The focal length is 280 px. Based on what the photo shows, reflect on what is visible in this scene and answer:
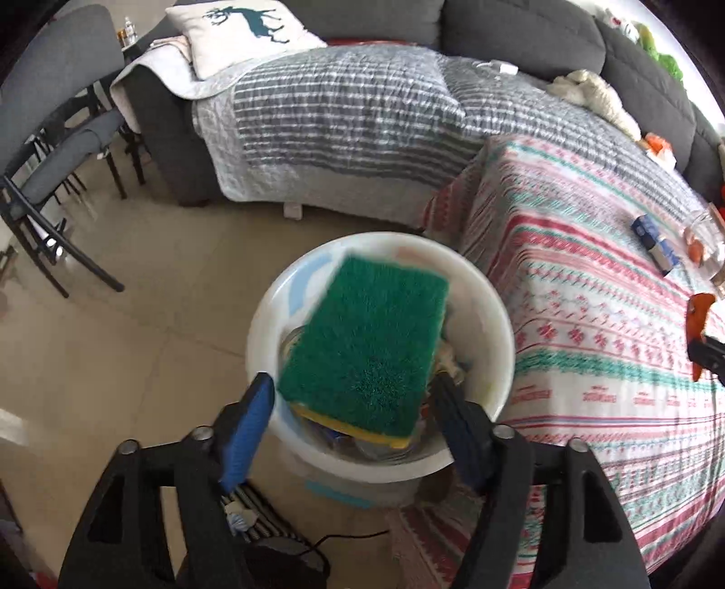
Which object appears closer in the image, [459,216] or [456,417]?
[456,417]

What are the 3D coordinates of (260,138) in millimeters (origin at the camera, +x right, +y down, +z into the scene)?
(-188, -331, 460)

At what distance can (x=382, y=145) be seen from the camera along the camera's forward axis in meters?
0.426

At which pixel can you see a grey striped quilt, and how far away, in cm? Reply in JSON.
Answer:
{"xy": [354, 118], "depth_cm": 39.7}

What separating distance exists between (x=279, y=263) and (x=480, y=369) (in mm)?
507

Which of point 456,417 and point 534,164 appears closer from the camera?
point 456,417

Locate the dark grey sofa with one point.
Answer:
[520,36]

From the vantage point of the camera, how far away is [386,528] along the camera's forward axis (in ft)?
1.113

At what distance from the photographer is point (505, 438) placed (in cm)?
6.9

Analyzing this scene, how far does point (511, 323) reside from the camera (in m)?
0.209

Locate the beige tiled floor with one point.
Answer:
(114, 345)

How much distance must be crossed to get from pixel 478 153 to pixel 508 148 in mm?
80

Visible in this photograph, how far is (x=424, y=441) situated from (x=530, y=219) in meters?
0.231

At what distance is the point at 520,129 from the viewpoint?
328mm

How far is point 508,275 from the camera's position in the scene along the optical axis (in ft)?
0.779

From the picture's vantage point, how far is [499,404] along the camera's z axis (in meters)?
0.152

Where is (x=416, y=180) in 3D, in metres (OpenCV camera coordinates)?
(0.114, -0.231, 0.469)

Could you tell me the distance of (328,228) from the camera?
25.67 inches

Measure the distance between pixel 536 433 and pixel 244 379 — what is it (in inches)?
18.40

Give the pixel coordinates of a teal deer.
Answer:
(259, 23)

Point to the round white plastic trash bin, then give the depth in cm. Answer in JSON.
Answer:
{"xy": [494, 325], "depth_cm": 18.4}

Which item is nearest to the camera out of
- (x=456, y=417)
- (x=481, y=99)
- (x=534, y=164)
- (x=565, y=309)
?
(x=456, y=417)

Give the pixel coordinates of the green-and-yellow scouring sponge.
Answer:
(367, 358)
